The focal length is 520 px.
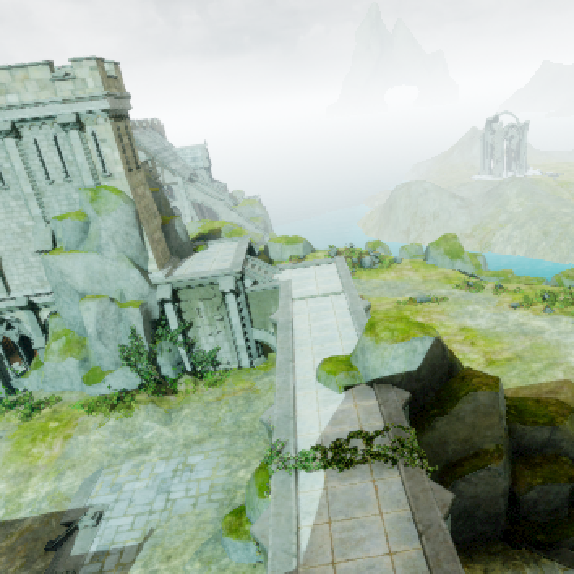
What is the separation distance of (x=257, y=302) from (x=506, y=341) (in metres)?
15.1

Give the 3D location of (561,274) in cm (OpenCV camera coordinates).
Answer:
(2082, -89, 3735)

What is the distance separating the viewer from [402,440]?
14176mm

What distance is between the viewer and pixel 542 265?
64.3 metres

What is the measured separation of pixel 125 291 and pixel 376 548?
2190cm

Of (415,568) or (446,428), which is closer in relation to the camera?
(415,568)

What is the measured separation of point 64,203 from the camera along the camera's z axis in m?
29.9

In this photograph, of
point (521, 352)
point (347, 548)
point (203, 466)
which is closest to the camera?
point (347, 548)

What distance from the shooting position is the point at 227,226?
56.2 m

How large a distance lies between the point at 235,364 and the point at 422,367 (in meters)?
16.3

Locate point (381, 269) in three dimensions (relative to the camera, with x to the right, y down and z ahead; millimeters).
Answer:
(8517, -1303, 45623)

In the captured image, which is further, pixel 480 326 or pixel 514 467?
pixel 480 326

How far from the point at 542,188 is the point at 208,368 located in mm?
65701

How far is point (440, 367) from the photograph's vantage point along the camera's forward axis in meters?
18.1

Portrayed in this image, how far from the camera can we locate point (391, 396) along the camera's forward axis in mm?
16849

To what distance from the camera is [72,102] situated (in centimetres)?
2833

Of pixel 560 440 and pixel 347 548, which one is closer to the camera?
pixel 347 548

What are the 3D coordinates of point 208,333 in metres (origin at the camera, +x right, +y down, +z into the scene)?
(-4.48, 2.92, 31.45)

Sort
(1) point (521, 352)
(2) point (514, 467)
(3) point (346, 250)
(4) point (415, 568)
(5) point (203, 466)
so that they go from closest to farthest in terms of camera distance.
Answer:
1. (4) point (415, 568)
2. (2) point (514, 467)
3. (5) point (203, 466)
4. (1) point (521, 352)
5. (3) point (346, 250)

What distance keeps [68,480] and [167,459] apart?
4354 mm

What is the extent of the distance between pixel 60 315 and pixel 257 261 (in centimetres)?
1148

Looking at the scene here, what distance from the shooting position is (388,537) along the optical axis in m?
11.3

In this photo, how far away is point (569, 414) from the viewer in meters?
17.1
